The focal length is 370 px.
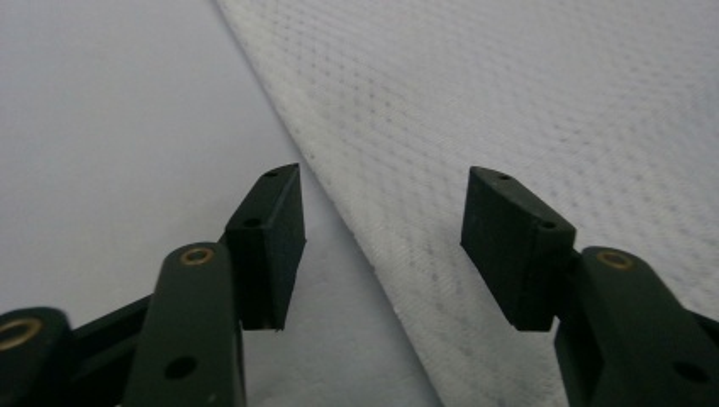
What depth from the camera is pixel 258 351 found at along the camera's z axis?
10.6 cm

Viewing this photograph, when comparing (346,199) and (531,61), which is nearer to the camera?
(346,199)

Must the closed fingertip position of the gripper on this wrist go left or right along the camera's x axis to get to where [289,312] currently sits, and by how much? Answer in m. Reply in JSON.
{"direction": "left", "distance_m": 0.031}

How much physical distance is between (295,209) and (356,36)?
4.06 inches

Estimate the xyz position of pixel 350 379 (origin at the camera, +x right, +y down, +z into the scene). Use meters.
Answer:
(-0.003, 0.049, 0.103)

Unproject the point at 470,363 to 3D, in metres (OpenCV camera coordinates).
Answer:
(0.028, 0.040, 0.091)

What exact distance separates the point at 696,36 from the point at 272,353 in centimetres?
22.6

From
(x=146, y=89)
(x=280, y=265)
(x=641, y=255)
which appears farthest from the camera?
(x=146, y=89)

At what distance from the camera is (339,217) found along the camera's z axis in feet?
0.410

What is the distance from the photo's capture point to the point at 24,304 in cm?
11.0

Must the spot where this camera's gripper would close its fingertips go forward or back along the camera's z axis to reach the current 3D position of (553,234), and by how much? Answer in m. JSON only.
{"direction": "back", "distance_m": 0.041}

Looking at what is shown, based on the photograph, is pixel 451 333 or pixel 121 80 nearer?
pixel 451 333

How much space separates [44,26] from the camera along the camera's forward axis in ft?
0.536

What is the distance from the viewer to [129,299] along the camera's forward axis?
0.364 feet

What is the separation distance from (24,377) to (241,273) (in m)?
0.035

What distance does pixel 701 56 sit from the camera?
0.164 meters

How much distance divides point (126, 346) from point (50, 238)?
0.082 metres

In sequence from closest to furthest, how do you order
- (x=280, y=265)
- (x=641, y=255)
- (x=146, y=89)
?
(x=280, y=265), (x=641, y=255), (x=146, y=89)

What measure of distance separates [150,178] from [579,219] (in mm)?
145

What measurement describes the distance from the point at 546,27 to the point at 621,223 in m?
0.102

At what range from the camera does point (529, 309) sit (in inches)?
3.01

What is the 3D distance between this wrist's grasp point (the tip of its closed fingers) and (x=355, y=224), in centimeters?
1.7

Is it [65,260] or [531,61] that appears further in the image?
[531,61]

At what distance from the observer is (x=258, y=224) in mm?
77

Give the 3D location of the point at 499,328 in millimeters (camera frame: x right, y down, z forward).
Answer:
(36, 32, 95)

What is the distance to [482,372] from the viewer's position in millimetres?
90

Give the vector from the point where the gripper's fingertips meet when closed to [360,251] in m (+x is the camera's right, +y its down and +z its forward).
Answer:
(-0.010, 0.014, 0.008)
